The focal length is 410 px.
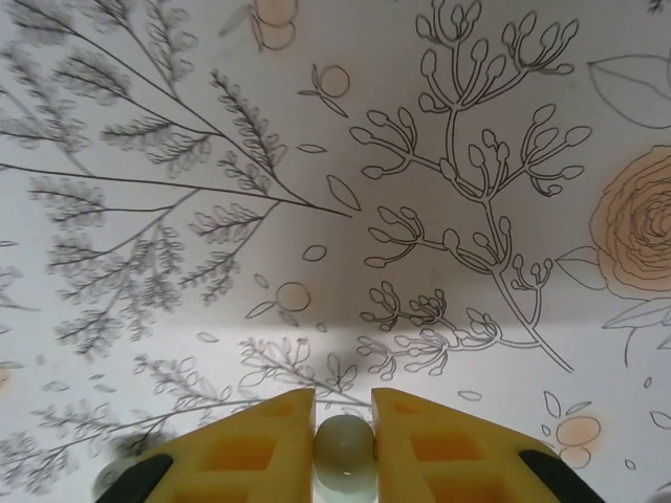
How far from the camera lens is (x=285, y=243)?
10.6cm

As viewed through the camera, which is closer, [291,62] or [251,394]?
[291,62]

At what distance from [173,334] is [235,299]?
2.2 cm

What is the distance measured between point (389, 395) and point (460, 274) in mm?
39

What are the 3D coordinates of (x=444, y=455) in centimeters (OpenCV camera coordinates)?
(1.9, 3.6, 7.2)

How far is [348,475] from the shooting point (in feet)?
0.28

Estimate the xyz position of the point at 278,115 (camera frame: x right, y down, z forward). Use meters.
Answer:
(-0.014, -0.032, 0.096)

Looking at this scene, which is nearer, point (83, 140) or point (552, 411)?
point (83, 140)

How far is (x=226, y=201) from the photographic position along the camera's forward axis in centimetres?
10.3

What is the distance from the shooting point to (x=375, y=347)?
114mm

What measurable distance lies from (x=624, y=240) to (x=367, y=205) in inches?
2.59

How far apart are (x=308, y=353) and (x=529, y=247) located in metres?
0.07

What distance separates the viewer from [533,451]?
0.06m

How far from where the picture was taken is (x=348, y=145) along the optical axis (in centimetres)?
9.7

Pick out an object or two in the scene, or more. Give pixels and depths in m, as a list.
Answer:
- small pale mint earbud [345, 454]: 0.085 m

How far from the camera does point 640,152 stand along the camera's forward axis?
9.6cm

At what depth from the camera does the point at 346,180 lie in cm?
10.0
